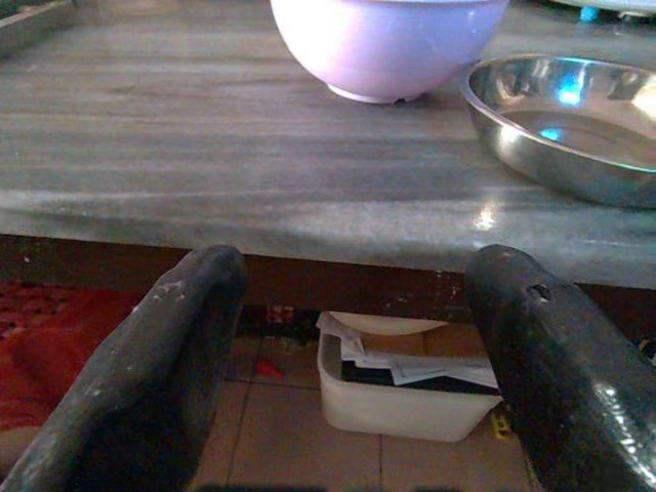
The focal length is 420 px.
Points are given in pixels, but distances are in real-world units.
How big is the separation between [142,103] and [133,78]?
4.2 centimetres

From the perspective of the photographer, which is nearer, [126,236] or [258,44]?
[126,236]

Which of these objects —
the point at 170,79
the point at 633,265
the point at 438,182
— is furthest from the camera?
the point at 170,79

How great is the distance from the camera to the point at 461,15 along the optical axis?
0.634 feet

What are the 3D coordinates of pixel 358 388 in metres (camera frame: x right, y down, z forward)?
(0.043, 0.240, 0.692)

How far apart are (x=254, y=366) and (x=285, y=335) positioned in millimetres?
89

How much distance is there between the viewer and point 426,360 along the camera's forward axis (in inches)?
24.75

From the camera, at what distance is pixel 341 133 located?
22.5cm

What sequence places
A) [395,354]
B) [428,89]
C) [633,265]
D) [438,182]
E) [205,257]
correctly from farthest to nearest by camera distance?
1. [395,354]
2. [428,89]
3. [438,182]
4. [633,265]
5. [205,257]

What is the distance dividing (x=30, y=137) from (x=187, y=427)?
0.698ft

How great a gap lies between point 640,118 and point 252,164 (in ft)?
0.671

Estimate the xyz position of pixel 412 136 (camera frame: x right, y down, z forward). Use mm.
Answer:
(43, -58, 223)

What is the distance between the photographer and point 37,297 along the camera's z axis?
0.447m

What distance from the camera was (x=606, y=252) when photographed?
0.539ft

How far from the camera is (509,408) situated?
0.081 meters

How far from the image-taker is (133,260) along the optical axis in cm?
17.5

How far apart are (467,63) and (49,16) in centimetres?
35.5

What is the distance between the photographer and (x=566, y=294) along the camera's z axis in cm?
7.2

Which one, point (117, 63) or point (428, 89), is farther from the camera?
point (117, 63)

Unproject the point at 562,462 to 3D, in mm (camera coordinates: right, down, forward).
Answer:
(35, 33, 63)

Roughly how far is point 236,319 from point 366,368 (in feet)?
1.945

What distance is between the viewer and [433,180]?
0.638ft

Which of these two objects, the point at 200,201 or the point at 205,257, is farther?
the point at 200,201
